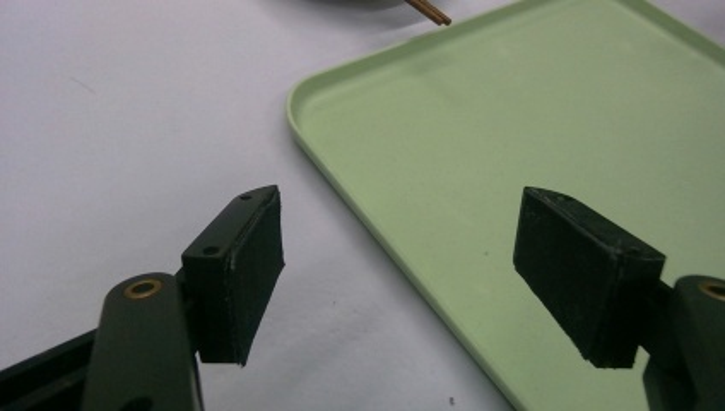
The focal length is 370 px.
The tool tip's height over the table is 7 cm.
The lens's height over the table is 17 cm.
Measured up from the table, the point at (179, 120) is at 0 cm.
